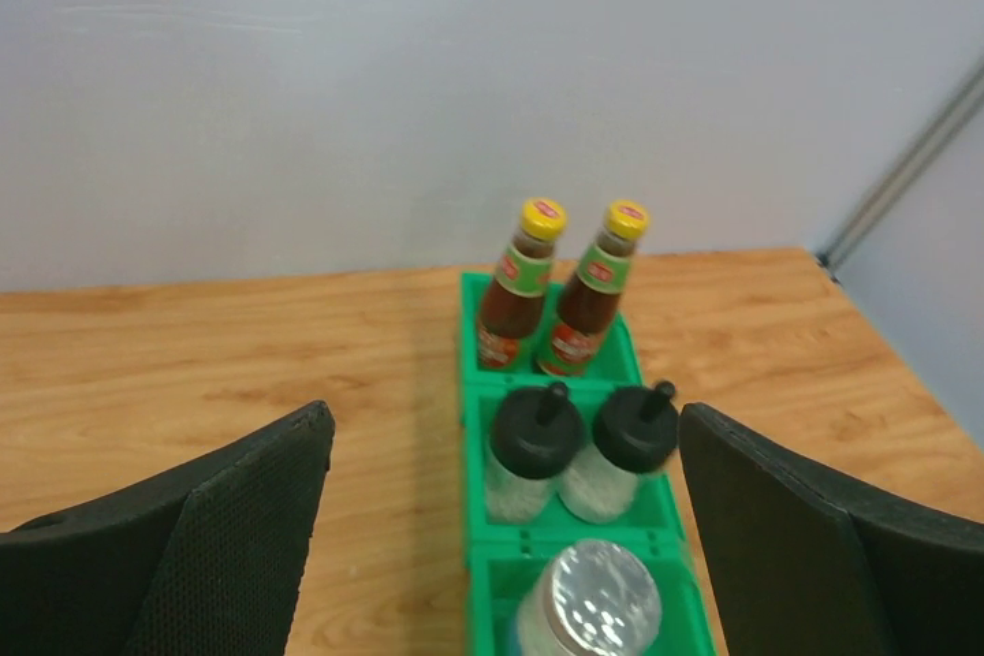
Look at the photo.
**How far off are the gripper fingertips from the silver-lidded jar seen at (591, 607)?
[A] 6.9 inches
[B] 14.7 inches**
A

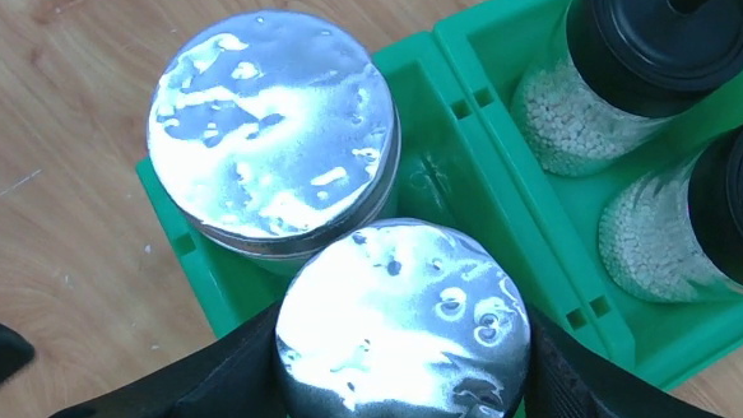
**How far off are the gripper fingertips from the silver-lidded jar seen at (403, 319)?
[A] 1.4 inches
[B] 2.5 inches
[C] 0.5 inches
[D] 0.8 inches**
A

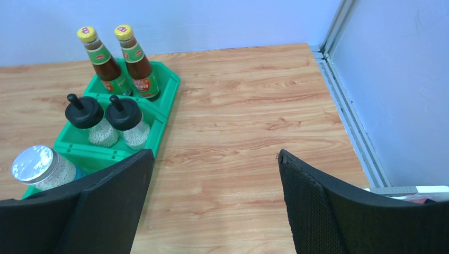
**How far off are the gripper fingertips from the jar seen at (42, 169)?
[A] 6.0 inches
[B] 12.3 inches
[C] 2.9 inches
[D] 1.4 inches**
B

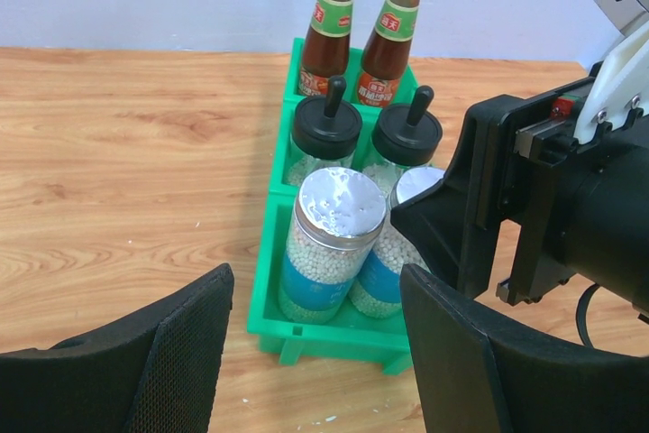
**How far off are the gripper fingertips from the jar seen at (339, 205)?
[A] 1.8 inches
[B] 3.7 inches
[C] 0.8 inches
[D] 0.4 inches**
B

